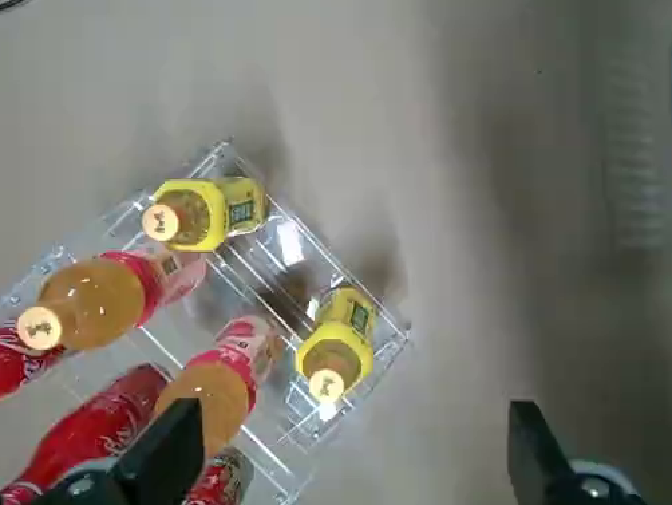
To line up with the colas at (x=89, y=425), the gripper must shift left.
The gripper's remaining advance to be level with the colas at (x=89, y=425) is 19.9 cm.
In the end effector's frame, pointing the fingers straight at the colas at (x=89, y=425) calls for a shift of 20.9 cm to the left and 11.0 cm down.
